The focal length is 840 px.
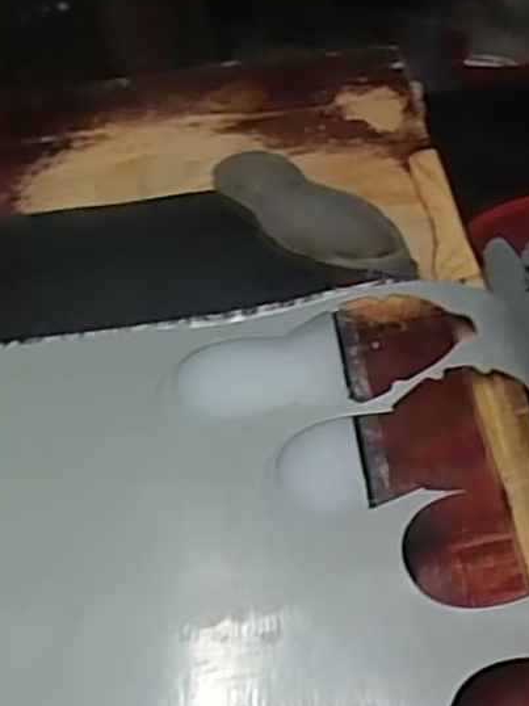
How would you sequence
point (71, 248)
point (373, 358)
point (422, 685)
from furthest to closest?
point (71, 248) → point (373, 358) → point (422, 685)

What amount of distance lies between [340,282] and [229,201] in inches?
5.18

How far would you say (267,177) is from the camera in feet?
2.374

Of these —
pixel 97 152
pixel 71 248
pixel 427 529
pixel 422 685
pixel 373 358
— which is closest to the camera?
pixel 422 685

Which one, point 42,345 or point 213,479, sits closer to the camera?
point 213,479

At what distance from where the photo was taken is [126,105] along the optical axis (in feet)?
2.859

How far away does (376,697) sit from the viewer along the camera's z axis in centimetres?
42.0

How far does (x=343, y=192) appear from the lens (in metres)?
0.713

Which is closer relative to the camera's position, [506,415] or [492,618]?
[492,618]

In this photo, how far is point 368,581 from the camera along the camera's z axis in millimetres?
465

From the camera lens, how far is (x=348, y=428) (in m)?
0.532

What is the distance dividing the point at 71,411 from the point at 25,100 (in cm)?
37.1

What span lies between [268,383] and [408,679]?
216 mm

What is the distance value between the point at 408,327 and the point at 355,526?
0.190m

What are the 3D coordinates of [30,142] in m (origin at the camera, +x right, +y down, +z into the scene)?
(-0.229, -0.207, 0.833)

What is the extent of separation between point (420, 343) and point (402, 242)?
0.099 m

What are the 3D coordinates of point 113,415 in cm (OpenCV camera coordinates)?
(-10.2, 4.2, 57.5)

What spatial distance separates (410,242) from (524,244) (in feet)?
1.762

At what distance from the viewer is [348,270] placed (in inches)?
25.46

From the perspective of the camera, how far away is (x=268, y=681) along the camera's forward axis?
1.421 ft

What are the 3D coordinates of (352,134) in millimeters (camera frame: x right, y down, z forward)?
(85, -213, 803)

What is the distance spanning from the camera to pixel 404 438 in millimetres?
553

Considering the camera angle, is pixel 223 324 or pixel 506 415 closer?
pixel 506 415
